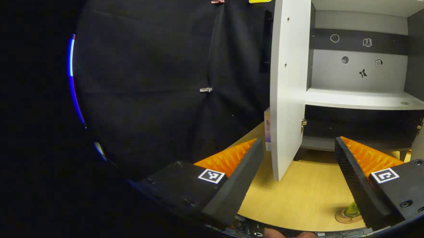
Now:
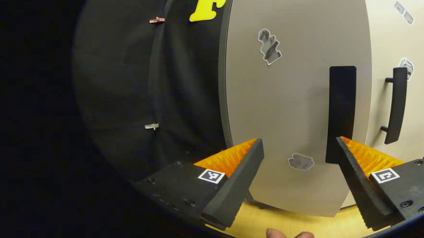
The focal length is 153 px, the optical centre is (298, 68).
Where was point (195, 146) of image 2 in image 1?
[244, 109]
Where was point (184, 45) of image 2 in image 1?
[244, 22]
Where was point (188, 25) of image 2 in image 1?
[246, 6]
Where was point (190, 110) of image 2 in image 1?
[246, 75]
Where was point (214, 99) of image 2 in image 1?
[269, 65]
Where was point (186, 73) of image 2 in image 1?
[245, 44]
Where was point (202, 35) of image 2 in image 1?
[260, 14]
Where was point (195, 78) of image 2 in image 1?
[253, 48]
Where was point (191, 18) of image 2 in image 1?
[250, 1]
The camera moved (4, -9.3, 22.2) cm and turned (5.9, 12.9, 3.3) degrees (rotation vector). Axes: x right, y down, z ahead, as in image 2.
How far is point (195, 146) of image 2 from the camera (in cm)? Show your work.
Match in image 1: (244, 109)
Lens distortion: too large to triangulate
Depth ≈ 68.9 cm
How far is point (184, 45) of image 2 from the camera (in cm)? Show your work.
Match in image 1: (244, 22)
Lens distortion: too large to triangulate
Depth ≈ 70.4 cm
